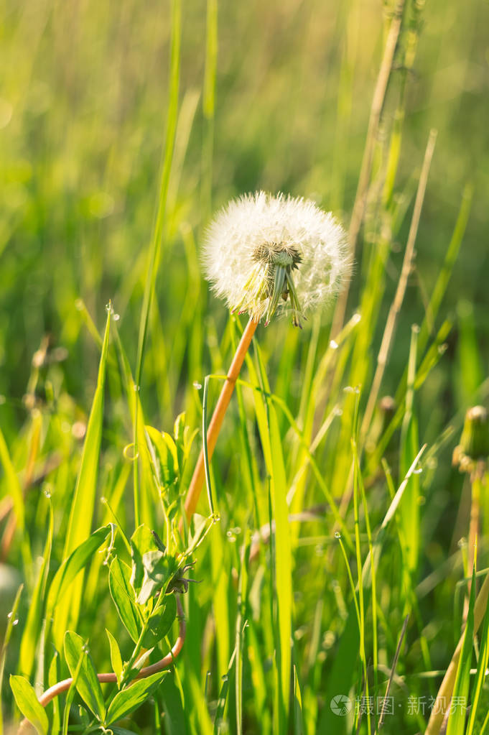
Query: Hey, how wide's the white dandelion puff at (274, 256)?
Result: 1.8 inches
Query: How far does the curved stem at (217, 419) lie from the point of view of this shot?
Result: 12.0 inches
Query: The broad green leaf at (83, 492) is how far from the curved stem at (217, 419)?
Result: 2.1 inches
